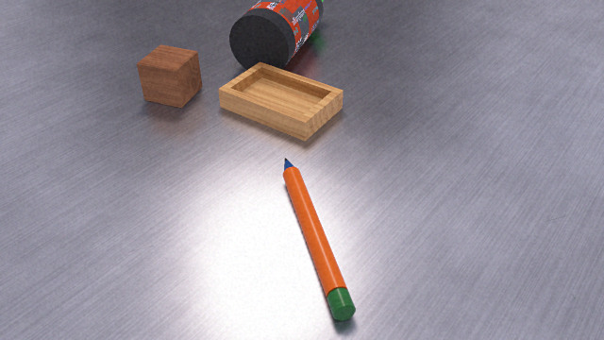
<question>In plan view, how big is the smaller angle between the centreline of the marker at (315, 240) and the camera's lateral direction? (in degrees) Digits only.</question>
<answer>75</answer>
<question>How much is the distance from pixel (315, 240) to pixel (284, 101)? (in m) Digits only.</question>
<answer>0.143</answer>
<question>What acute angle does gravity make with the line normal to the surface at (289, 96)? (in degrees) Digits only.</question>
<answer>0</answer>
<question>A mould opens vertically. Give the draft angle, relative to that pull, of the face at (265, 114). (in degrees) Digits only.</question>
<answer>0</answer>
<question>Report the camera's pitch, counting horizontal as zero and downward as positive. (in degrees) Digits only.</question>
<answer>40</answer>
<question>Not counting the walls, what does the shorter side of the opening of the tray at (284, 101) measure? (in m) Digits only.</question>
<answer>0.038</answer>
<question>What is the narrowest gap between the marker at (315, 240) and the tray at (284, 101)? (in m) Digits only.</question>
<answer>0.029</answer>
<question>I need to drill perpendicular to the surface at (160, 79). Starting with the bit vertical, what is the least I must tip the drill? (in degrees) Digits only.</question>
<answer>90</answer>
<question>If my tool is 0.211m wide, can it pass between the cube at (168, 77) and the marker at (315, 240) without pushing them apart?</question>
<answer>No</answer>
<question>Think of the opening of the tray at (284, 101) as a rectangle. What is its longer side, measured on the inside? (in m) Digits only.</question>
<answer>0.065</answer>
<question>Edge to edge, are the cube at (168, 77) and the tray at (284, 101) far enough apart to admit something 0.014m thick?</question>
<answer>Yes</answer>
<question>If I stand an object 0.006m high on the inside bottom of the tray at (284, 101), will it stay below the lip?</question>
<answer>Yes</answer>
